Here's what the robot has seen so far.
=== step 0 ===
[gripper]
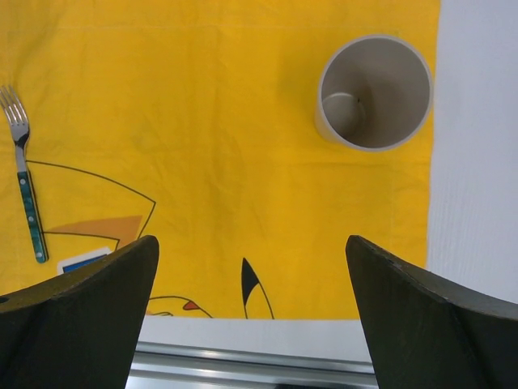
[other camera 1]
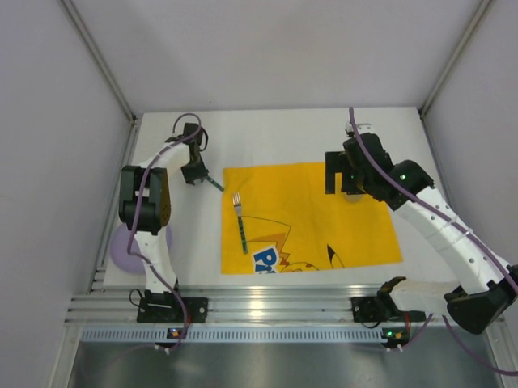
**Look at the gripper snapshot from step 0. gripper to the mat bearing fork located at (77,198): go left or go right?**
Left.

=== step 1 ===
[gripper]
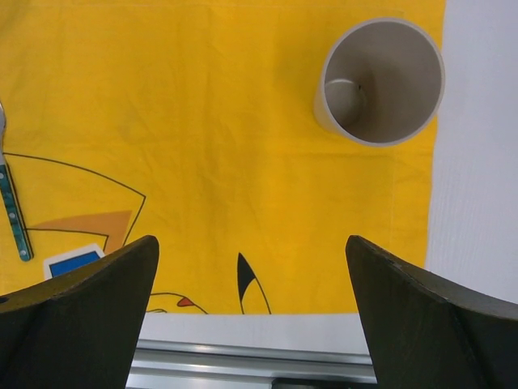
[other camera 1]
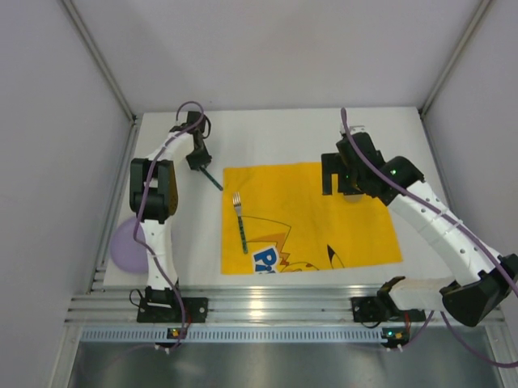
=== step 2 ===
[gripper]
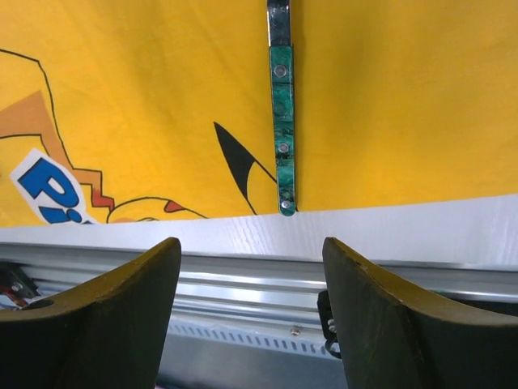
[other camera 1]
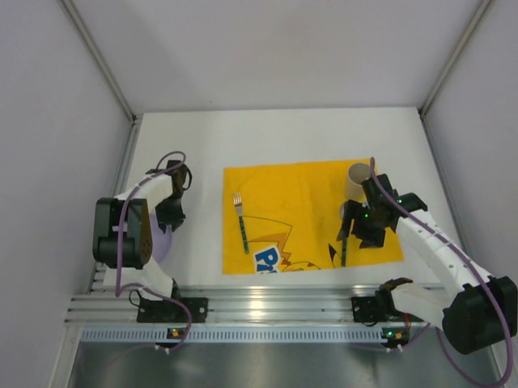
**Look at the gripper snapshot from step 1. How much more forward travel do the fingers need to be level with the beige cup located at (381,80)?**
194 mm.

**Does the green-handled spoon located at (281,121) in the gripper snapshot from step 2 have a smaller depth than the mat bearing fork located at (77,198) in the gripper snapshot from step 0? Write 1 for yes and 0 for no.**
1

